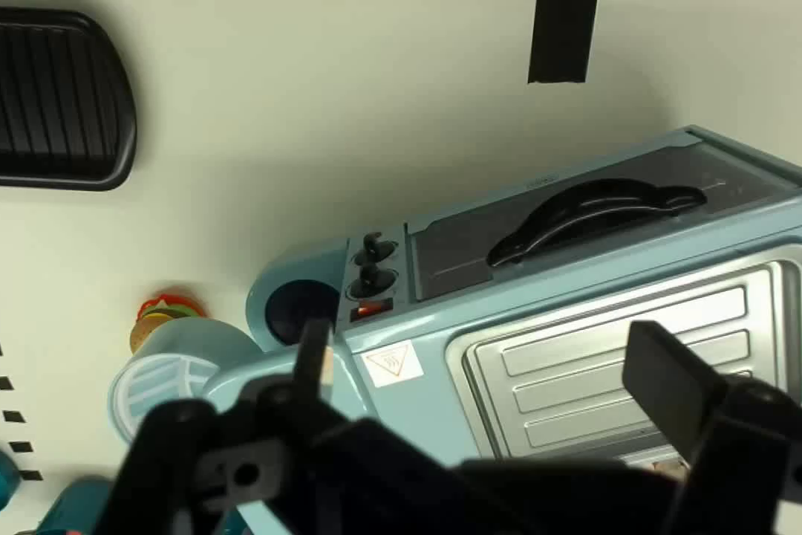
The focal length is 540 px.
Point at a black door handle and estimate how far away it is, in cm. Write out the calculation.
Position in the image: (604, 205)
Edges: (582, 184), (598, 236)
Span in pixels = √((598 - 582)² + (236 - 184)²) = 54 px
Physical span ≈ 3.5 cm
Distance = focal length · physical span / span in pixels = 540 · 3.5 / 54 = 35.0 cm
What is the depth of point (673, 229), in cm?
33.0
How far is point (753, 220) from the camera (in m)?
0.32
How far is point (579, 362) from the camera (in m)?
0.37
